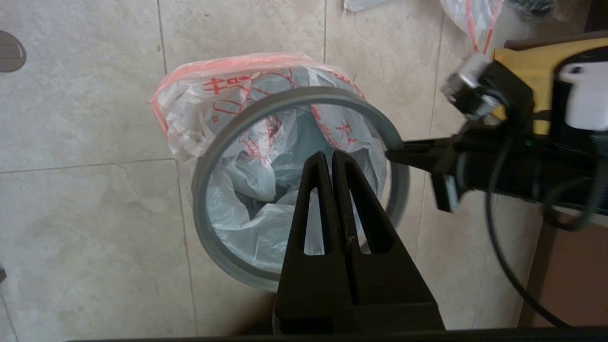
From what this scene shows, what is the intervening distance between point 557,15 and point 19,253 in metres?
1.26

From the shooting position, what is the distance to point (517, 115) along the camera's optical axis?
0.24 meters

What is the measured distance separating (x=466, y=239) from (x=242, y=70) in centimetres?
88.9

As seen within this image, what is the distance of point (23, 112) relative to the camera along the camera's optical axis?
0.49 meters

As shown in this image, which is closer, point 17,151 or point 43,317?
point 17,151

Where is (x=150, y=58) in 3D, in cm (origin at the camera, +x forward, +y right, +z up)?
(53.2, -26.7, 20.4)

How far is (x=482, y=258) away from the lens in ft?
3.27

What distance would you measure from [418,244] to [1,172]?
930 mm

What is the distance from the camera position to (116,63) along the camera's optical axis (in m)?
0.52

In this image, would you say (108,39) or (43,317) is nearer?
(108,39)

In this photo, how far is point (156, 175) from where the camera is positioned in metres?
0.58

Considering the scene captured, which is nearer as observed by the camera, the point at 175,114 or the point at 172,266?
the point at 175,114

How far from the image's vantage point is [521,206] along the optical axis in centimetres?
100.1

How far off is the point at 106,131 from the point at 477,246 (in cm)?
104.4

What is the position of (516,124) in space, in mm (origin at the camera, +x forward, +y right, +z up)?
(251, 175, 42)

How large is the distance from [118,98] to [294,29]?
1.139 ft

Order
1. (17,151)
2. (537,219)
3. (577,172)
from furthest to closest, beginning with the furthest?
(537,219) → (17,151) → (577,172)

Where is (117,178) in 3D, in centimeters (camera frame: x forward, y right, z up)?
(56.1, -34.2, -0.6)

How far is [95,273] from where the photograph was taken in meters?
0.59

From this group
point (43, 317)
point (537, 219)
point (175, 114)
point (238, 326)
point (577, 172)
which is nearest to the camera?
point (577, 172)

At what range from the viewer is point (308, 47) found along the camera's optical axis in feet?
2.02

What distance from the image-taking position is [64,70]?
0.50 metres

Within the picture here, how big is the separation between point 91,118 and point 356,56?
52.1 centimetres
